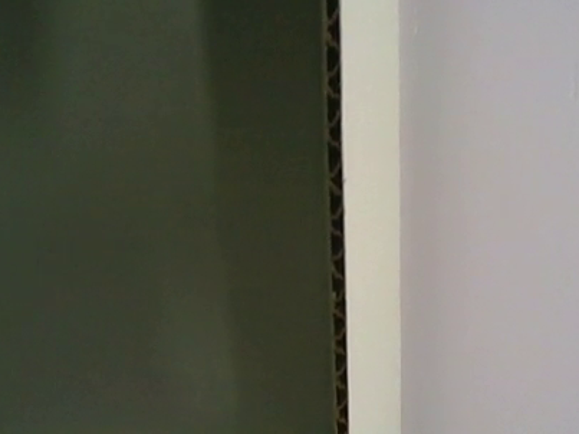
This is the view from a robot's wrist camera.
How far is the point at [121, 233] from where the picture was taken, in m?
0.102

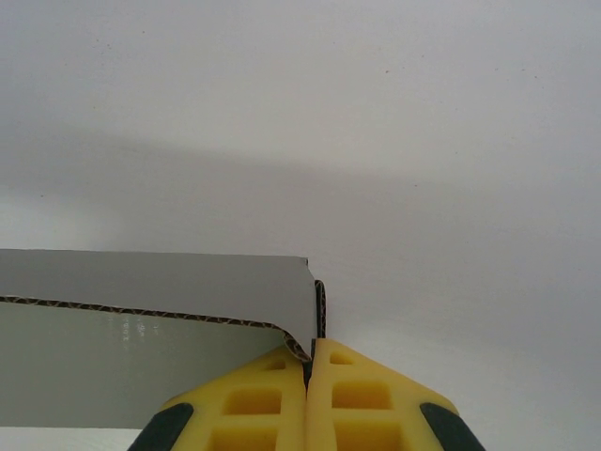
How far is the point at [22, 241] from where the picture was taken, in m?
0.227

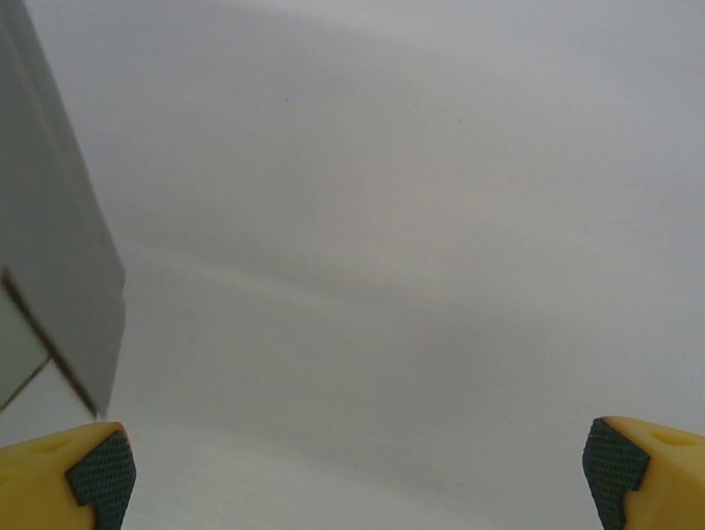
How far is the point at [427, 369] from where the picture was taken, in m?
0.203

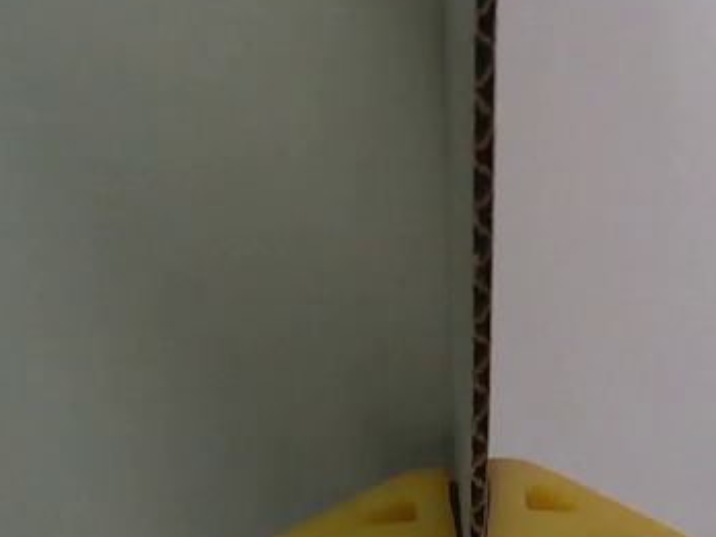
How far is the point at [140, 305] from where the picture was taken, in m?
0.080

